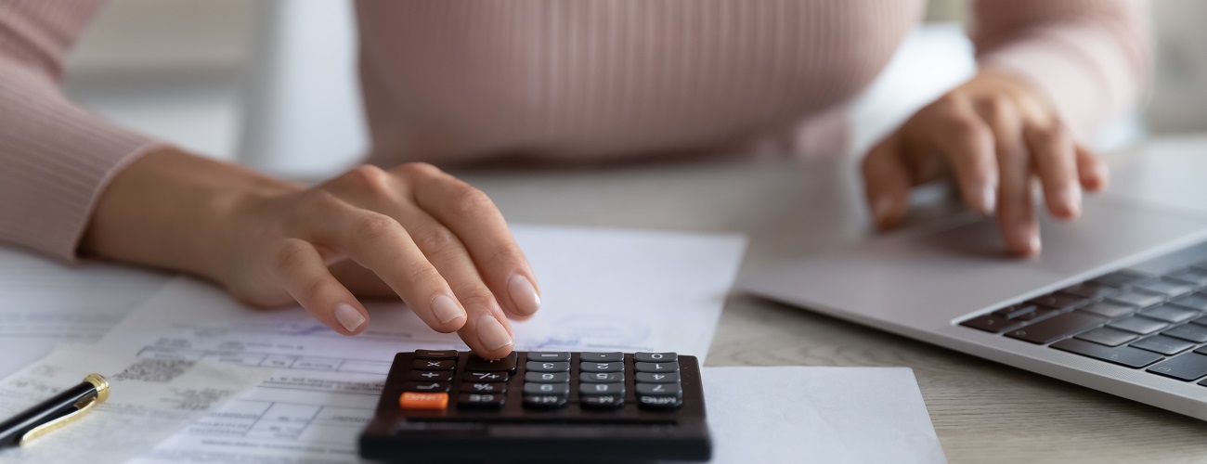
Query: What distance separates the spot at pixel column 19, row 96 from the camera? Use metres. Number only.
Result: 0.621
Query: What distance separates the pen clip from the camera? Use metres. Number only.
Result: 0.432
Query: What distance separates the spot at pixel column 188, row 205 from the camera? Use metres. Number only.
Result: 0.569
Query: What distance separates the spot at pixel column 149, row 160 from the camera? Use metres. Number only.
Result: 0.597
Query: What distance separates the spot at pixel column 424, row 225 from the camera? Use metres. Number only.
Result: 0.518
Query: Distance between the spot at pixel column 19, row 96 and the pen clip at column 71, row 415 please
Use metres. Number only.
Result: 0.242
